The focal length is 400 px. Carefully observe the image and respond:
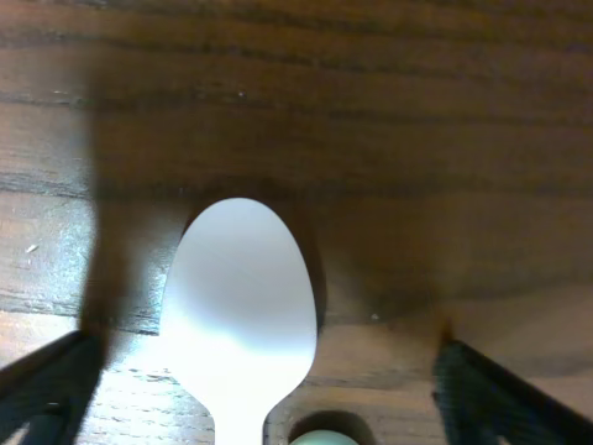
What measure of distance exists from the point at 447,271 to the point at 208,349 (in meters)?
0.055

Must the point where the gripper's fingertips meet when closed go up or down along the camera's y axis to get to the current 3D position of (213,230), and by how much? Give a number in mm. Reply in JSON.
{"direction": "up", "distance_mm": 33}

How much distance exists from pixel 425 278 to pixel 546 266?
2.6cm

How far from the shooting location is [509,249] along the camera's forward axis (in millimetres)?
88

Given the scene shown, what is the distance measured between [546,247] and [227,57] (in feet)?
0.248

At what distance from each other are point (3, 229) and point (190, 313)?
0.044 metres

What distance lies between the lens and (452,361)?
3.53 inches

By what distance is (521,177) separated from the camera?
8.2 cm

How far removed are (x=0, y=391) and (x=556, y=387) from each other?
0.401 feet

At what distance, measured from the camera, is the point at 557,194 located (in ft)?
0.276

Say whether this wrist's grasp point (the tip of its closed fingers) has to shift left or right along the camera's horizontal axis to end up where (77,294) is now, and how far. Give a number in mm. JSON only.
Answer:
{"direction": "left", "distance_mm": 42}

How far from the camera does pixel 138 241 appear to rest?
0.083m

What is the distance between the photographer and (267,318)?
0.086 metres

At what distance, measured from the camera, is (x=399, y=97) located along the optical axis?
0.075 meters

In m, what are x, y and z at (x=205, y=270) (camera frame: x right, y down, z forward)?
(-0.019, 0.010, 0.082)

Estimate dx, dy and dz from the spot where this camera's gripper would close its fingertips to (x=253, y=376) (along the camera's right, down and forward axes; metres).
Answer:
(-0.002, 0.001, -0.003)

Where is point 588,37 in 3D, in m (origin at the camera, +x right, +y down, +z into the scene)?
(0.050, -0.032, 0.073)

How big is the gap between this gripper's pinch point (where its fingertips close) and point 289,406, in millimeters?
17

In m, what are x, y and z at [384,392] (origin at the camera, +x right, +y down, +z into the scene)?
(0.022, 0.043, 0.103)

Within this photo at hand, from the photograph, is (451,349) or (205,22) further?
(451,349)

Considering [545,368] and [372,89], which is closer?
[372,89]

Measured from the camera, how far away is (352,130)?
0.251 feet

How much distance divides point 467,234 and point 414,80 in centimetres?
3.4

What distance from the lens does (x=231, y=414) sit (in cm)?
9.7
